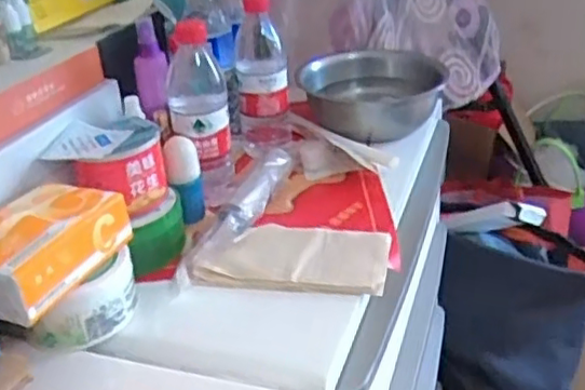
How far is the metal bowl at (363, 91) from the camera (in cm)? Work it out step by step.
Edges: (298, 84), (447, 76)
Actual size ≈ 20.6 cm
Size in the image = √((447 − 298)² + (84 − 76)²) = 149 px
Focal length ≈ 670 px
Distance from the camera = focal length × actual size / size in the image = 670 × 20.6 / 149 = 92.6 cm
